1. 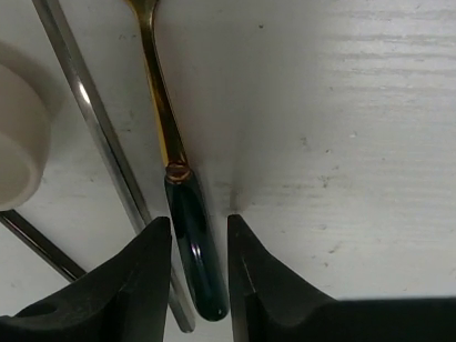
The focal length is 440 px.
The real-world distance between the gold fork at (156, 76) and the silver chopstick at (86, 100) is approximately 24 mm.
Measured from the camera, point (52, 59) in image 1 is 117 mm away.
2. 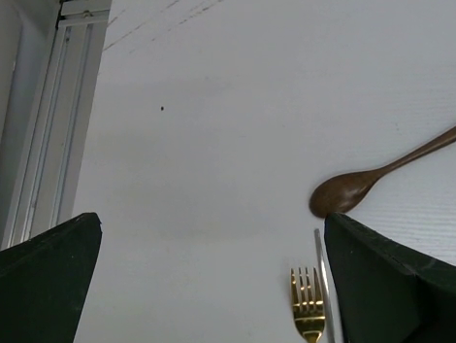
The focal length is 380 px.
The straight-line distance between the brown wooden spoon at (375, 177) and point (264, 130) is 109 mm.
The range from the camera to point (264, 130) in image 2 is 363 mm.
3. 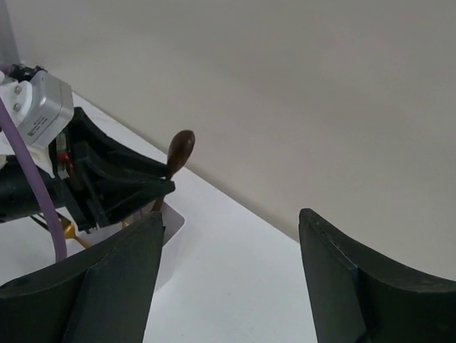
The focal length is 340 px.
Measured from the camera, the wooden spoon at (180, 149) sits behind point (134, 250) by 236 mm.
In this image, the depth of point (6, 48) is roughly 836 mm.
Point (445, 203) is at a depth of 430 mm.
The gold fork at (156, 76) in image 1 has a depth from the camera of 115 mm.
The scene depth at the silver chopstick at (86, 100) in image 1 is 124 mm.
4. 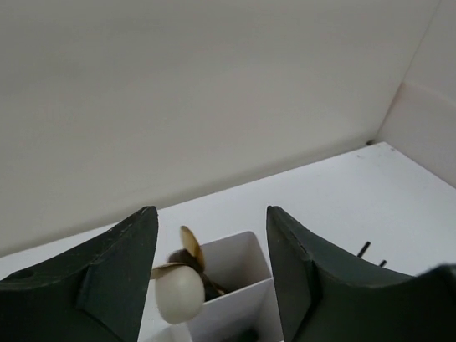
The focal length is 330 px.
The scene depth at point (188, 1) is 361 mm.
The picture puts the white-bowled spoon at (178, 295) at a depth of 249 mm.
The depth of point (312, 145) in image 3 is 500 mm.
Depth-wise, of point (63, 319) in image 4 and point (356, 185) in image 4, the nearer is point (63, 319) in image 4.
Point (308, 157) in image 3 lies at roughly 515 mm from the camera.
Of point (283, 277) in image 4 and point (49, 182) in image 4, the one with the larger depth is point (49, 182) in image 4.
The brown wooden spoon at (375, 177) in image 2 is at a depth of 322 mm.
